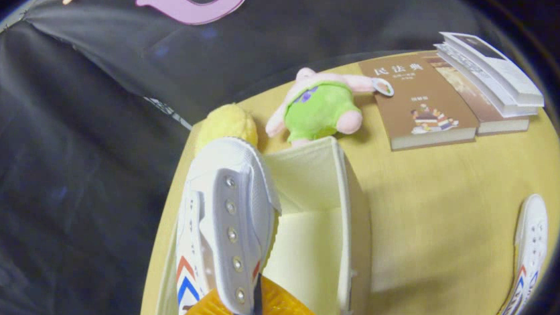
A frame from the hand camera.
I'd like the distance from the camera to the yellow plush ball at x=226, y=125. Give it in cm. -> 46.0 cm
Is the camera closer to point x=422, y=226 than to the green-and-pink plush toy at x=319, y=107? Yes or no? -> Yes
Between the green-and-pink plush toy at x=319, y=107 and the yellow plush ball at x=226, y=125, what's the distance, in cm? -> 21.2 cm
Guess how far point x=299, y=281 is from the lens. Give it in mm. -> 281 mm
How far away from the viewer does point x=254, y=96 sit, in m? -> 0.668 m
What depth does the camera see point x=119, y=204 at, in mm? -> 568 mm
